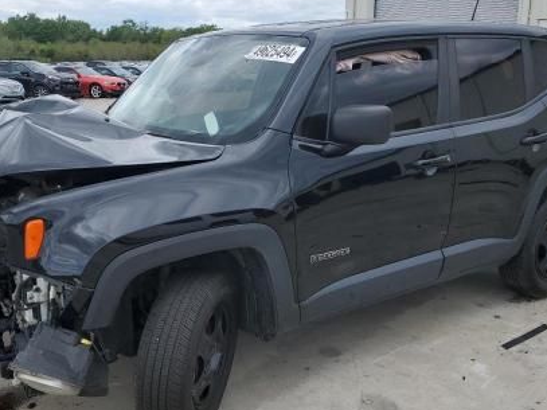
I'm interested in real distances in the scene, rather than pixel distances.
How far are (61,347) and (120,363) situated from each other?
107cm

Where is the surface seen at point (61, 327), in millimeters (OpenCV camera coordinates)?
(-833, 479, 2581)

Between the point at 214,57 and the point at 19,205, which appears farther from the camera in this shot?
the point at 214,57

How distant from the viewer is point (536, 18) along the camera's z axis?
16.1 m

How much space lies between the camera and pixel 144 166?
8.88ft

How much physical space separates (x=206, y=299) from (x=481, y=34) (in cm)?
234

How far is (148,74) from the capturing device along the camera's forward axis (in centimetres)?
402

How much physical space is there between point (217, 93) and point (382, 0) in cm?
1668

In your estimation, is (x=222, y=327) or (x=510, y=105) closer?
(x=222, y=327)

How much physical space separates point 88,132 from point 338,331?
192 centimetres

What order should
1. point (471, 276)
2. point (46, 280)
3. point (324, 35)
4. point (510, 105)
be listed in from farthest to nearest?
point (471, 276), point (510, 105), point (324, 35), point (46, 280)

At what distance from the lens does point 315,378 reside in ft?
11.3

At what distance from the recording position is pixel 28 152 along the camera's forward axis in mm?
2627

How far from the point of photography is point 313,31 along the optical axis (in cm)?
334

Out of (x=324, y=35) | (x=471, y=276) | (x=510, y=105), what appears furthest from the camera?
(x=471, y=276)

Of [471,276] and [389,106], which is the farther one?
[471,276]

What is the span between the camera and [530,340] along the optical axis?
152 inches

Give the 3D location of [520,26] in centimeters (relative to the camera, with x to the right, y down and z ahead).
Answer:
(153, -111, 428)

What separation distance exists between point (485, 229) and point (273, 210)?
1626 mm

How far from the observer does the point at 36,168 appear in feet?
8.42

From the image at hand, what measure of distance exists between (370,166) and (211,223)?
37.7 inches

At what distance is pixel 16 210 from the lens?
2587 millimetres

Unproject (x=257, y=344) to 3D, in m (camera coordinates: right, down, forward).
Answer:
(-0.09, 0.81, 3.84)
